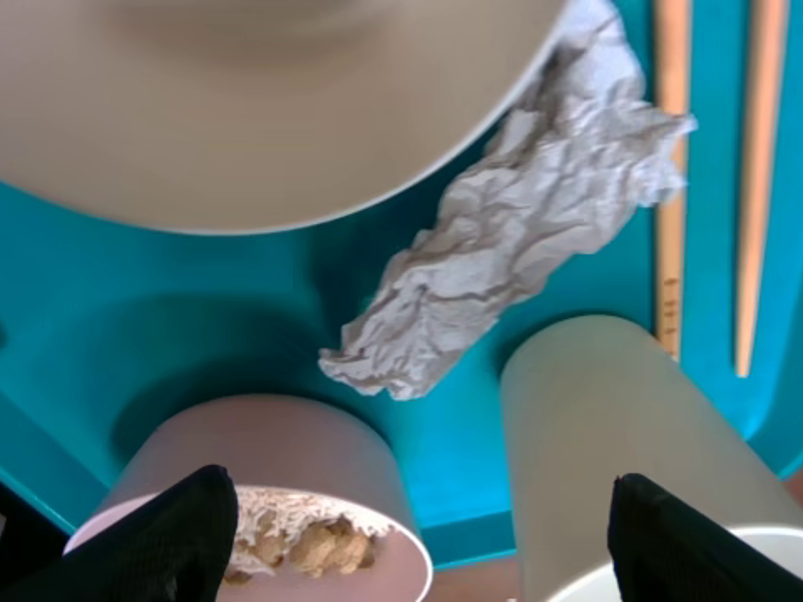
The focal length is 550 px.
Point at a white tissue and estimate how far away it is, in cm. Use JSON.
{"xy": [577, 166], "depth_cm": 11.8}
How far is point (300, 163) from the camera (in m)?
0.106
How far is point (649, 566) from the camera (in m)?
0.086
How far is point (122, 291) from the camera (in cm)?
16.2
